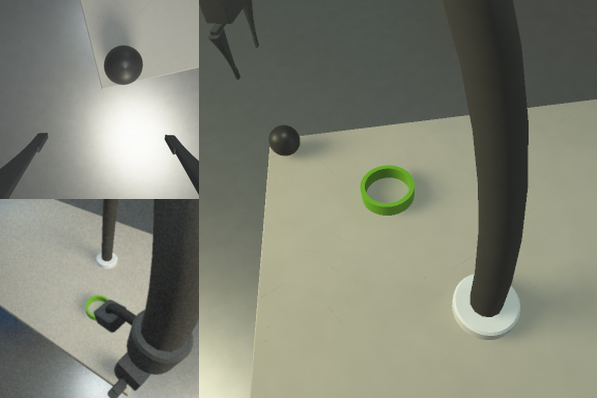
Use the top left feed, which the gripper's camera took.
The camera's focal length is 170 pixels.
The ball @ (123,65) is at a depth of 8.9 inches.
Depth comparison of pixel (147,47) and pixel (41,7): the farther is pixel (41,7).
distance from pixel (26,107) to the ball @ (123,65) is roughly 34.8 inches
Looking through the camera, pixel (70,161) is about 43.7 inches away.
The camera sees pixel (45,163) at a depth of 44.2 inches.
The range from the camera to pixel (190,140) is 40.6 inches.
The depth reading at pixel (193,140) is 40.6 inches.
